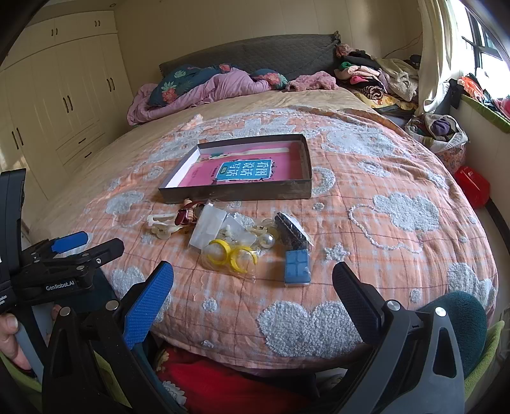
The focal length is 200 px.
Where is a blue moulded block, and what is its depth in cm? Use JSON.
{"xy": [296, 259], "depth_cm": 23.1}
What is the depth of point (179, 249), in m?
0.299
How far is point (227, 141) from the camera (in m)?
0.522
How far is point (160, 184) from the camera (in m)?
0.465
